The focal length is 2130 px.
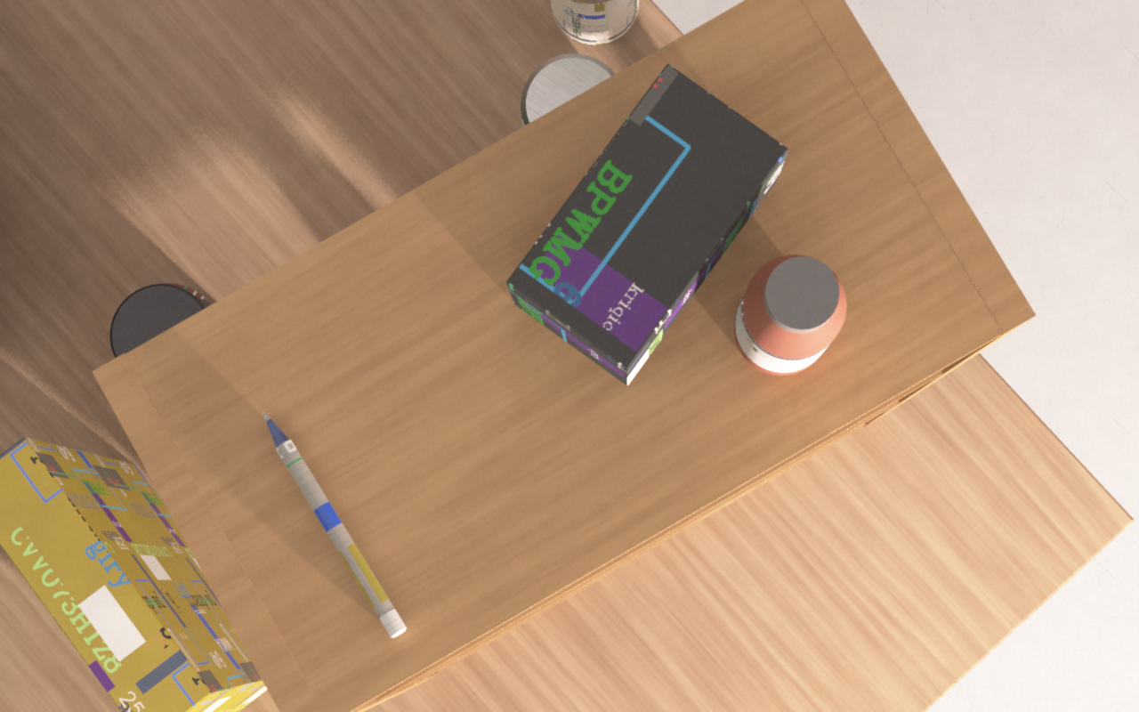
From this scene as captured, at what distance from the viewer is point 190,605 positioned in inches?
54.82

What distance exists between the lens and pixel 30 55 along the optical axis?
1610 mm

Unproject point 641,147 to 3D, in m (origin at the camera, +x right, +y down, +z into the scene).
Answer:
(0.031, -0.090, 0.923)

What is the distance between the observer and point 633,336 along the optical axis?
91.4 cm

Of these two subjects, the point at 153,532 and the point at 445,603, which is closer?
the point at 445,603

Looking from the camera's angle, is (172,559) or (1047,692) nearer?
(172,559)

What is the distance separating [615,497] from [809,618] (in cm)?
60.2

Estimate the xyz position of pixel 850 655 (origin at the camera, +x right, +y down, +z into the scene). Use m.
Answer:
(0.204, 0.217, 1.546)

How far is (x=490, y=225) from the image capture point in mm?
996

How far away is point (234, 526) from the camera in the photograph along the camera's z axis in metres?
0.985

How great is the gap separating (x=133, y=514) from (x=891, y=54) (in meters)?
1.174

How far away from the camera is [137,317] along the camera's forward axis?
145.4 centimetres

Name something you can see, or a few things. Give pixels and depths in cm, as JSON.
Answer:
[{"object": "bottle", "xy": [789, 314], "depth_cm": 86.5}, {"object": "pen", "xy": [336, 530], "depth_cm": 97.5}]

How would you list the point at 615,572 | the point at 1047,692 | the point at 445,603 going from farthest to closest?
the point at 1047,692 > the point at 615,572 > the point at 445,603

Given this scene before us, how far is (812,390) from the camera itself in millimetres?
984

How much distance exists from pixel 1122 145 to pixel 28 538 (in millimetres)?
1414

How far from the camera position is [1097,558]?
2250 mm

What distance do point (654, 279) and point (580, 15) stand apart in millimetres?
637
